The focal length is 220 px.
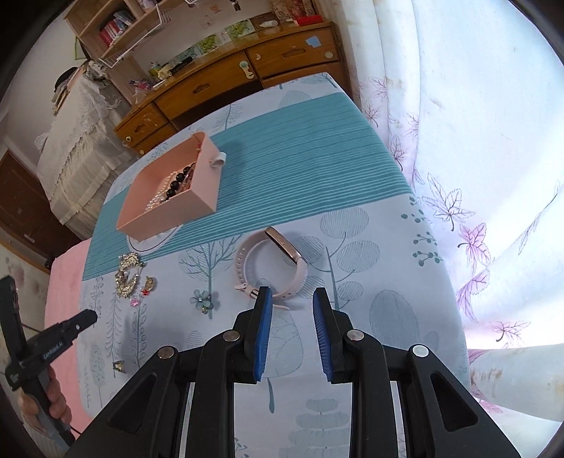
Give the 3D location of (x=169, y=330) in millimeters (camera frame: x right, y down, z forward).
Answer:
(-138, 100, 201)

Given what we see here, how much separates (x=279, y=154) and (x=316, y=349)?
22.6cm

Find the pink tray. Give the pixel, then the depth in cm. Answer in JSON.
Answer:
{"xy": [169, 211], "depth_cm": 23.7}

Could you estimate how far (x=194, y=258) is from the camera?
232 mm

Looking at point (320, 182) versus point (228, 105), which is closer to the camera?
point (320, 182)

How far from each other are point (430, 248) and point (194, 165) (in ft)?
1.014

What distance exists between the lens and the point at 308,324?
0.536 ft

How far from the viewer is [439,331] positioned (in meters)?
0.126

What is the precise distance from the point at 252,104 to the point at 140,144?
3.235ft

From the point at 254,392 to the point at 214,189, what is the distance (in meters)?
0.232

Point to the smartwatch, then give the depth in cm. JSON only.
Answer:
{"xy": [271, 268], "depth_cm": 19.5}

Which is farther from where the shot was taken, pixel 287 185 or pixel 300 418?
pixel 287 185

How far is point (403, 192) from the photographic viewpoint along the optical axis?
18.5 centimetres

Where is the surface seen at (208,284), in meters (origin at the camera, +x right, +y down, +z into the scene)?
(-0.086, 0.045, 0.210)

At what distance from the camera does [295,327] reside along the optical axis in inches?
6.52

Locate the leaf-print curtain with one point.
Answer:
[476, 176]

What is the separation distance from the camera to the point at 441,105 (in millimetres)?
172

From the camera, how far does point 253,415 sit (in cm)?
13.9

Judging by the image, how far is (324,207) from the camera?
0.206 m

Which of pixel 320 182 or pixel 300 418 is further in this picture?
pixel 320 182

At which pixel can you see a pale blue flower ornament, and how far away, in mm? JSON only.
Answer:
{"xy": [204, 299], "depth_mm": 203}
